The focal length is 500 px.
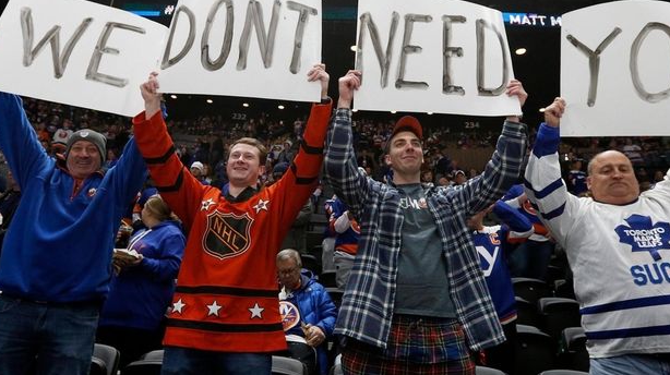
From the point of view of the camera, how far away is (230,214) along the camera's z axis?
1.97 m

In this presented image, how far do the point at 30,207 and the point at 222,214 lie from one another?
83 cm

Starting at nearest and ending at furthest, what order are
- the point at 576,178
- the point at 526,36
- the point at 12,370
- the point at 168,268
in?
1. the point at 12,370
2. the point at 168,268
3. the point at 576,178
4. the point at 526,36

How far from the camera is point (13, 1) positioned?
2.21m

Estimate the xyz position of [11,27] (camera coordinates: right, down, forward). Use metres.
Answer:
(-1.37, -0.68, 2.16)

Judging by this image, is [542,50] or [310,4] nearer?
[310,4]

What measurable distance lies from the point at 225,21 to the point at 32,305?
133 centimetres

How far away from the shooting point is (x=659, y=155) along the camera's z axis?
36.3 feet

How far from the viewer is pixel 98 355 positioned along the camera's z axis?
2658mm

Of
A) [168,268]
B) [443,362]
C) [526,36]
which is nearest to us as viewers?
[443,362]

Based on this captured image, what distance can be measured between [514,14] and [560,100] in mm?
11988

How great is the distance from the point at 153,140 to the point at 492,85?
134 cm

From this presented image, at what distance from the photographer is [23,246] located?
205cm

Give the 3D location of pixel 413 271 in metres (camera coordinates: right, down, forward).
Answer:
(0.27, 0.29, 1.74)

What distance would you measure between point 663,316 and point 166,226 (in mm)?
2530

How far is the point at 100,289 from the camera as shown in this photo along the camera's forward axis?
207 cm

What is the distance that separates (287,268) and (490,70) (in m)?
1.95

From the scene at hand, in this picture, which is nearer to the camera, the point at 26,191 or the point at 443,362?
the point at 443,362

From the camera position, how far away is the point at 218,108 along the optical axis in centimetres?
2101

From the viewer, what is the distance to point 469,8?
2.07 m

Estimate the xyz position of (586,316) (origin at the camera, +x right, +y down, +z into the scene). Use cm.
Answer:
(88, 45, 175)

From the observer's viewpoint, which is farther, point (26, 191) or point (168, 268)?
point (168, 268)

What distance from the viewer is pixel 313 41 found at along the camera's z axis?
6.72ft
